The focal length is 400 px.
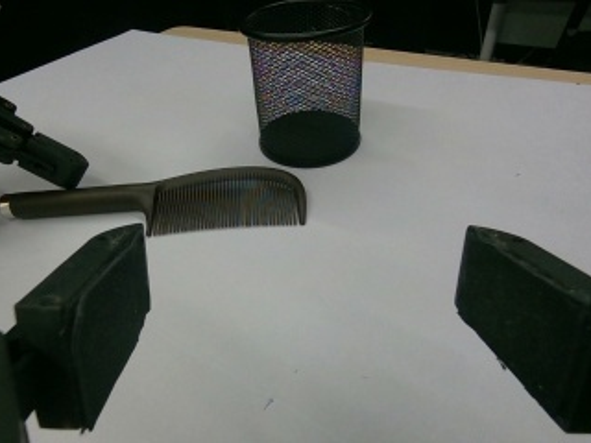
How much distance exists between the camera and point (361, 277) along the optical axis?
228 millimetres

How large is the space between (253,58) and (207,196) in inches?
3.93

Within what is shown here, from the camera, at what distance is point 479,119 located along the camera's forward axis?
347mm

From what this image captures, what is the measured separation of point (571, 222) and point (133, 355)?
26.1 cm

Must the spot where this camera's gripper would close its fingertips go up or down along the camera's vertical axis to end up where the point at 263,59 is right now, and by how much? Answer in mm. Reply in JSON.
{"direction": "up", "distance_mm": 112}

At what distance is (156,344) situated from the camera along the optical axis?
0.201m

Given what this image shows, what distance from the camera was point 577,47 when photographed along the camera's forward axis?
984mm

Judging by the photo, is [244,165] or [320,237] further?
[244,165]

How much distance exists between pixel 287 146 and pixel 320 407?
185 mm

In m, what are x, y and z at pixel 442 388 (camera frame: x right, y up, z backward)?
(0.064, -0.073, -0.180)

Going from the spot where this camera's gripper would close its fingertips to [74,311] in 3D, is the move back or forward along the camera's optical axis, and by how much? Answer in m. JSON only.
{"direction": "back", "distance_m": 0.052}

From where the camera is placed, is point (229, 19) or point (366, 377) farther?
point (229, 19)

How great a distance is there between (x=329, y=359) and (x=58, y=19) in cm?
144.2

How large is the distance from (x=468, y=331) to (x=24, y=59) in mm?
1409

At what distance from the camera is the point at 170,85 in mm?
446

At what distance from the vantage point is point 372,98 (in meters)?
0.390

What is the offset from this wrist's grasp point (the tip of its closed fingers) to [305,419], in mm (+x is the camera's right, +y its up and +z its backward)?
(3, -78, -59)

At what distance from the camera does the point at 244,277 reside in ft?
0.761

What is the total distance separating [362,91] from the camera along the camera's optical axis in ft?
1.321

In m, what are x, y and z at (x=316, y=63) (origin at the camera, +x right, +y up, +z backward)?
(0.013, 0.100, -0.255)

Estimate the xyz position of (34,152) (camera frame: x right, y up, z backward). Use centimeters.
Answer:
(-17.7, 4.7, -25.8)

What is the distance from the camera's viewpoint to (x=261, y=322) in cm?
20.9

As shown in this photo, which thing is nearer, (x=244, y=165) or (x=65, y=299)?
(x=65, y=299)

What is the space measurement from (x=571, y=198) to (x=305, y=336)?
0.197 meters

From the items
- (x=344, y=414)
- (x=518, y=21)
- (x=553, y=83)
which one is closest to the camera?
(x=344, y=414)

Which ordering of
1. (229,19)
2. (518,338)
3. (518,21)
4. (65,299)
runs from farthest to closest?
(229,19), (518,21), (518,338), (65,299)

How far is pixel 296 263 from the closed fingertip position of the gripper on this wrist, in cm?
12.8
